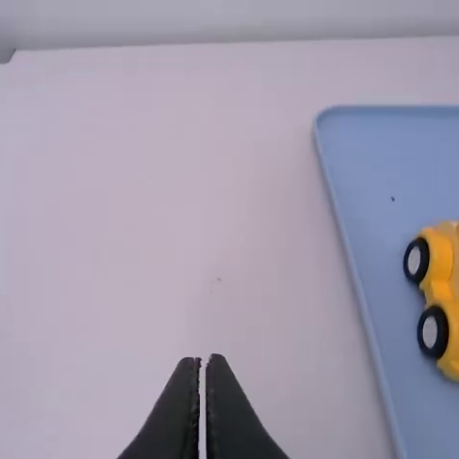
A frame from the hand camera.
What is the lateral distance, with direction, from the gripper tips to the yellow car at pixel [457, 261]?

From here, 14.2cm to the right.

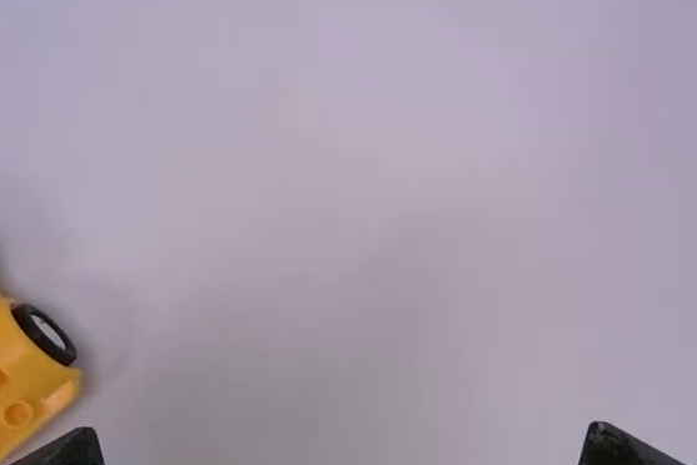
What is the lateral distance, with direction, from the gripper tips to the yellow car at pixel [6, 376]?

From here, 10.9cm to the left.

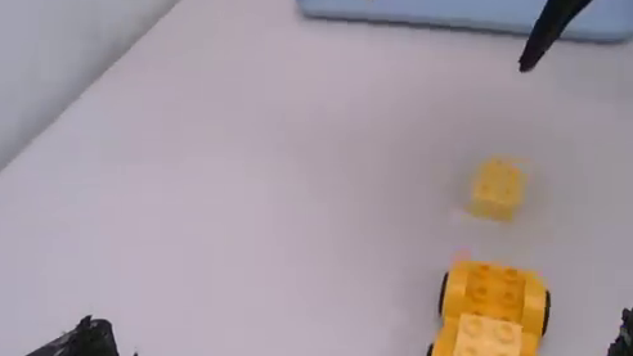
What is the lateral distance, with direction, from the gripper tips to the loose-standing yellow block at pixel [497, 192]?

From here, 9.6cm to the right.

